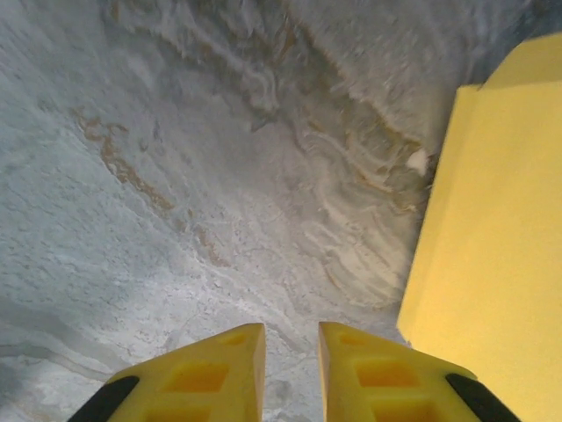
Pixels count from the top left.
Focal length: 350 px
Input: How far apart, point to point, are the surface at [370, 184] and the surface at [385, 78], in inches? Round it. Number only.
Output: 3
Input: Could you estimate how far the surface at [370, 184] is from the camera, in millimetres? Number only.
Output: 254
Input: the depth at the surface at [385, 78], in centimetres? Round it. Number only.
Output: 23
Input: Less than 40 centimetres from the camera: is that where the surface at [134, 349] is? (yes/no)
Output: Yes
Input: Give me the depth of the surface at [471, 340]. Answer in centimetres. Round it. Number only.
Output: 20
